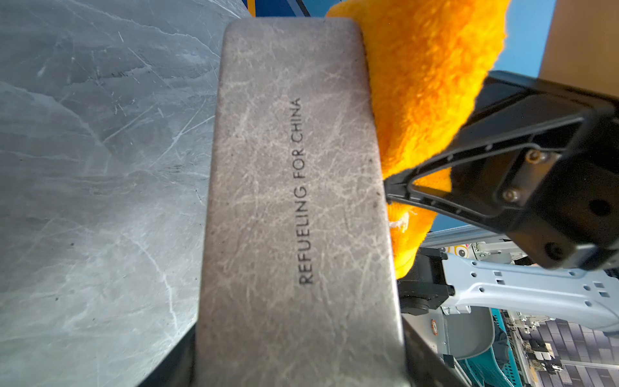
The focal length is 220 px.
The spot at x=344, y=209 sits 7.6 cm from the camera.
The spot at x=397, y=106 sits 7.9 cm from the camera.
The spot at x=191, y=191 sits 24.0 cm from the camera.
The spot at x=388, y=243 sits 7.5 cm from the camera.
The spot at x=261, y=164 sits 8.0 cm from the camera.
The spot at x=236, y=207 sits 7.6 cm from the camera.
